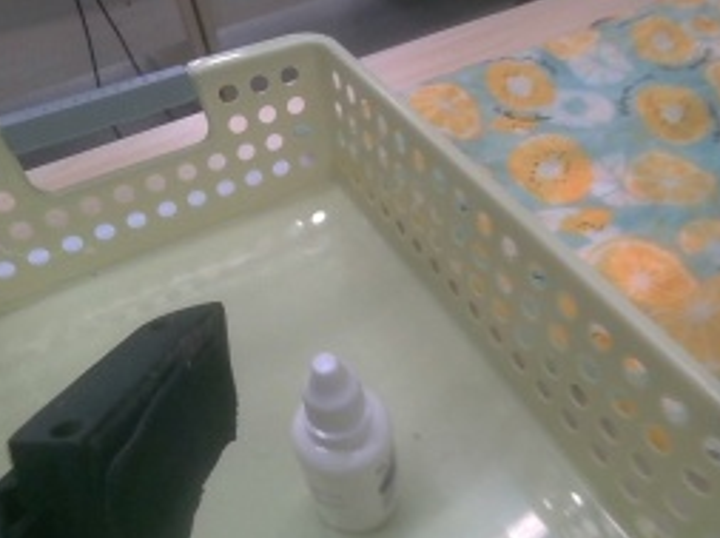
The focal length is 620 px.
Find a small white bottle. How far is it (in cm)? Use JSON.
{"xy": [342, 428], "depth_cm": 17.0}
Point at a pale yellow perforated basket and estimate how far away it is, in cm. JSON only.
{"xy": [590, 519], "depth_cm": 21.5}
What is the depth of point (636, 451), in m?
0.190
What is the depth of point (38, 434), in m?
0.061
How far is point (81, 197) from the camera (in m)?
0.274
